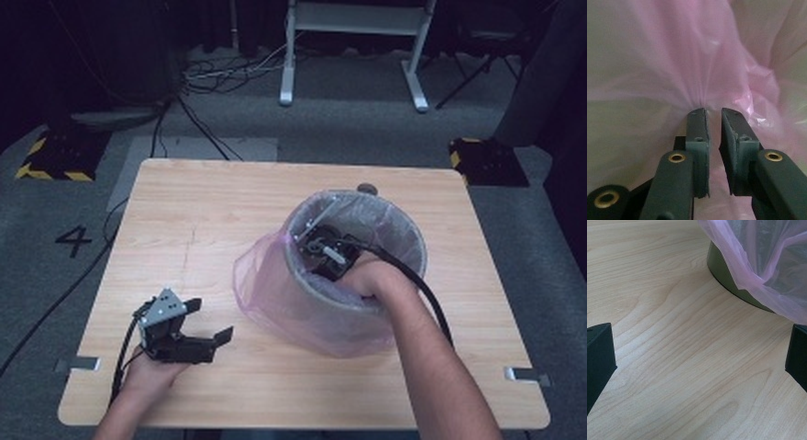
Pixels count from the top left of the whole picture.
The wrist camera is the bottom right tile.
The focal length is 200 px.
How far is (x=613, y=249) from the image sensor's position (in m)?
0.237

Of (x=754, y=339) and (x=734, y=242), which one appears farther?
(x=754, y=339)

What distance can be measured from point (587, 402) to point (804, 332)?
0.304 feet

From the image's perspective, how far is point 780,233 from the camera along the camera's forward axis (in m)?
0.176

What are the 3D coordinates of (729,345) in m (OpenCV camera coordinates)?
(0.029, 0.014, 0.184)

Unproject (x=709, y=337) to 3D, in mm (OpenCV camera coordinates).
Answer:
(11, 7, 183)

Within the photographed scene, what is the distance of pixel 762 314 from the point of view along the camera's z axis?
227mm

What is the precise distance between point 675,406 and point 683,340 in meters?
0.058

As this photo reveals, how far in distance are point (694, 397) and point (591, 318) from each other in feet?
0.347

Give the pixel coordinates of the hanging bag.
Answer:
(792, 270)

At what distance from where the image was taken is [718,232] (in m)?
0.162

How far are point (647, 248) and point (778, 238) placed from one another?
16.1 cm

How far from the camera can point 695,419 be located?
131 mm

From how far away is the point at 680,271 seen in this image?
0.242 meters

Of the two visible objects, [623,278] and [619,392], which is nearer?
[619,392]

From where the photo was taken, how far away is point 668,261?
251mm

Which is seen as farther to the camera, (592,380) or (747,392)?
(747,392)

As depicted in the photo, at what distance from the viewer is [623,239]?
26.0 centimetres

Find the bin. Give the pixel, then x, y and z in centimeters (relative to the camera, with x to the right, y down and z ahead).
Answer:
[723, 272], at (3.1, -6.7, 23.7)
